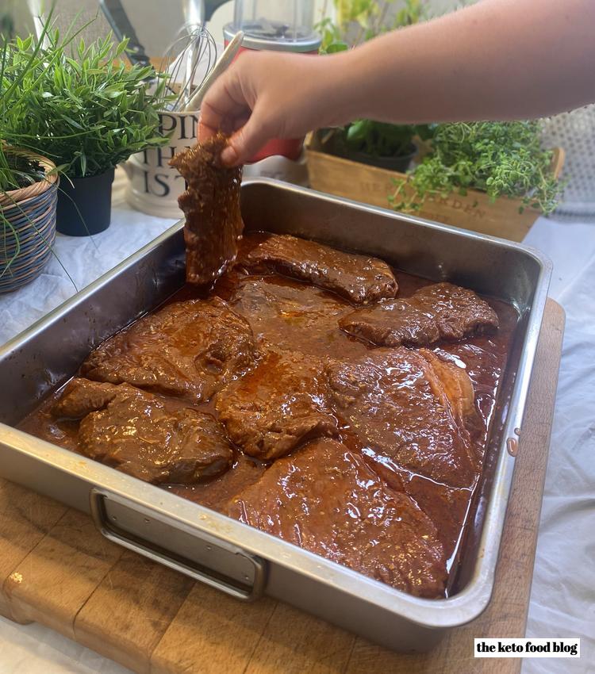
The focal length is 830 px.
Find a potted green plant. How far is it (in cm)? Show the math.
Pixel: (82, 118)
Opposite edges: (56, 31), (102, 229)
Size in the image = sqrt((102 - 56)^2 + (229 - 31)^2) = 203 px
Actual size ≈ 21.7 cm
Depth = focal length * actual size / size in the image = 830 * 21.7 / 203 = 88.7 cm
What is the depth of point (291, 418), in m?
0.74
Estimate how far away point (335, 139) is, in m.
1.13
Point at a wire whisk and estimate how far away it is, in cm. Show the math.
Pixel: (188, 63)
Opposite edges: (172, 111), (201, 25)
Size in the image = sqrt((201 - 172)^2 + (111 - 25)^2) = 91 px
Actual size ≈ 11.5 cm
Depth = focal length * actual size / size in the image = 830 * 11.5 / 91 = 104.9 cm
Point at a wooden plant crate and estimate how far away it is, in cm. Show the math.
Pixel: (434, 208)
Opposite edges: (308, 170), (534, 220)
Size in the image = sqrt((534 - 308)^2 + (220 - 170)^2) = 231 px
Actual size ≈ 29.1 cm
Depth = focal length * actual size / size in the image = 830 * 29.1 / 231 = 104.6 cm
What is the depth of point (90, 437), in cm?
71.2
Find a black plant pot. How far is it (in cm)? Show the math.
Pixel: (384, 161)
Opposite edges: (345, 157), (411, 160)
Size in the image = sqrt((411 - 345)^2 + (160 - 157)^2) = 66 px
Actual size ≈ 8.8 cm
Depth = focal length * actual size / size in the image = 830 * 8.8 / 66 = 110.7 cm
